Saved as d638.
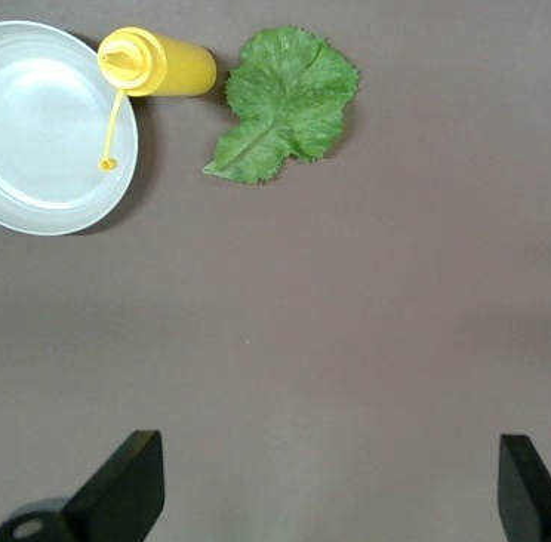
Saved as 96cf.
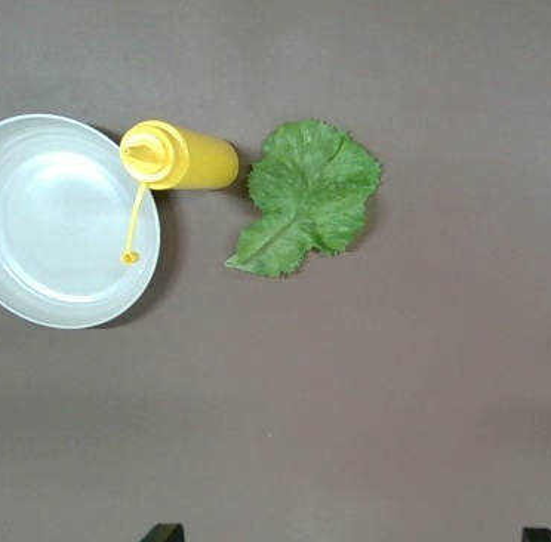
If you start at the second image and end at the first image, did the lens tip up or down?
Down.
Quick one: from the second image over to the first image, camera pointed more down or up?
Down.
